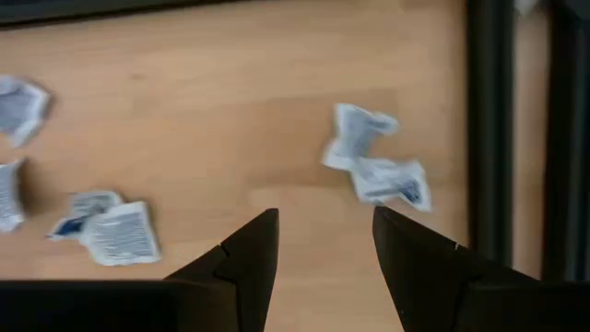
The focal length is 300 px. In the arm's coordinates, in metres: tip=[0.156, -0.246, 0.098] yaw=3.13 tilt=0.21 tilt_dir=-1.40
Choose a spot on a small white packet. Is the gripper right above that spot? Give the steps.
Small white packet: pixel (23, 97)
Where the gripper would land: (315, 171)
Gap right in the picture ≈ -0.200 m
Gap up in the picture ≈ 0.052 m
Picture right, in the arm's axes = (cos(yaw), sin(yaw)) = (cos(3.13), sin(3.13)) = (-1.000, 0.012)
Picture up, in the arm's axes = (-sin(yaw), cos(yaw)) = (-0.012, -1.000)
Move = gap right × picture right + gap up × picture up = -0.200 × (-1.000, 0.012) + 0.052 × (-0.012, -1.000) = (0.199, -0.054) m
Target = tip + move = (0.156, -0.246) + (0.199, -0.054) = (0.355, -0.300) m
Distance to move = √(0.199² + (-0.054)²) = 0.206 m
Lined up (within 0.02 m)? 0.206 ≥ 0.02, so no
